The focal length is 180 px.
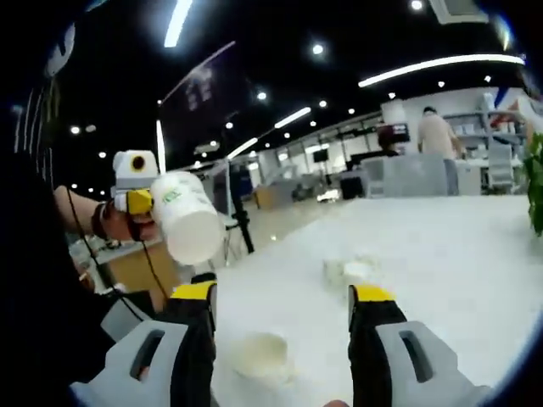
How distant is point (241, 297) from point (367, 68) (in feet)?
13.568

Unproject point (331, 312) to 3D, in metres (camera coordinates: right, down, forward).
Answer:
(0.102, 0.214, 0.306)

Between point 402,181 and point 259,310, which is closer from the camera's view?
point 259,310

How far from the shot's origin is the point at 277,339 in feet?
0.595

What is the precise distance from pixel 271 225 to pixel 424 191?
334.3 centimetres

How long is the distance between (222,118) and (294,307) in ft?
2.132

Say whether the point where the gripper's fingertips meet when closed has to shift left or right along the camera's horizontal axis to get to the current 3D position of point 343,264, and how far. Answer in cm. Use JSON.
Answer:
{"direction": "right", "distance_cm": 11.9}

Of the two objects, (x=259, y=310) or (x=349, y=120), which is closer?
(x=259, y=310)

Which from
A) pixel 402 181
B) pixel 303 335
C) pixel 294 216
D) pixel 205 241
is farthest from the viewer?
pixel 294 216

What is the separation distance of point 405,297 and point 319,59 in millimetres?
3509

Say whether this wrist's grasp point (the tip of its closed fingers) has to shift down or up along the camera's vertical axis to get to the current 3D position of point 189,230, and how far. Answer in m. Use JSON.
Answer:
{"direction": "up", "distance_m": 0.035}

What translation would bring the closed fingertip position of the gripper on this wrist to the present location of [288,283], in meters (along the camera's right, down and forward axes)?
(0.009, 0.153, 0.323)

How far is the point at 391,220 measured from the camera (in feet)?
2.200

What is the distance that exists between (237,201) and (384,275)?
67.5 centimetres

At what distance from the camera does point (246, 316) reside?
13.62 inches

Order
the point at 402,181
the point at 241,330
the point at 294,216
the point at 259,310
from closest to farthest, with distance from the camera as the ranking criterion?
the point at 241,330
the point at 259,310
the point at 402,181
the point at 294,216

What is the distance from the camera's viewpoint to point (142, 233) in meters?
0.224

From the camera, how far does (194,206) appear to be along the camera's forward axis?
0.447 ft

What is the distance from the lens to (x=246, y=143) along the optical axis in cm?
563.4

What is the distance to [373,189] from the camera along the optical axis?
6.870 ft

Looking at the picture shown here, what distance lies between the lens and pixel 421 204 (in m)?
0.725

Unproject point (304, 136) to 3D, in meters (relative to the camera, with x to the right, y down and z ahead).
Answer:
(0.780, -2.281, 5.599)

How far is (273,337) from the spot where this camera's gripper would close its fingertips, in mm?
130

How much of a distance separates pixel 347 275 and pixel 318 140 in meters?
5.801

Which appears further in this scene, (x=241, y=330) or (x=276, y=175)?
(x=276, y=175)

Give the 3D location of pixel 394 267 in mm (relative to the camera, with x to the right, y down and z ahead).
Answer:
(293, 158, 374)

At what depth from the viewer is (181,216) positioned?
0.128 metres
